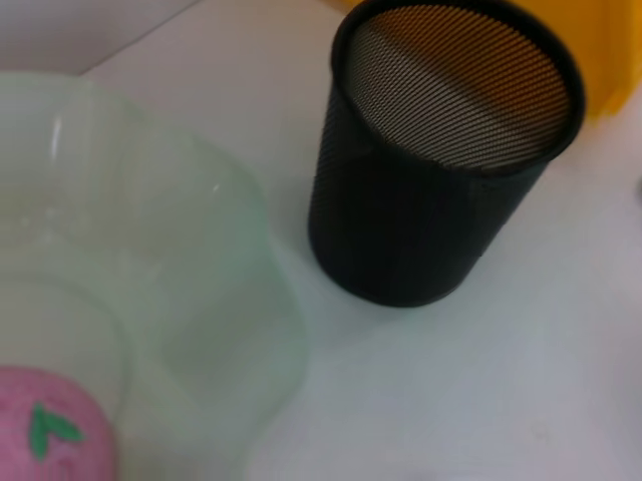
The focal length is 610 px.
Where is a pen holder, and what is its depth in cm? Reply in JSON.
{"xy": [441, 181], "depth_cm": 18.6}
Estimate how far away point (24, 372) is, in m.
0.196
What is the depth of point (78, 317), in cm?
25.2
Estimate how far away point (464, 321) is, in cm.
27.1
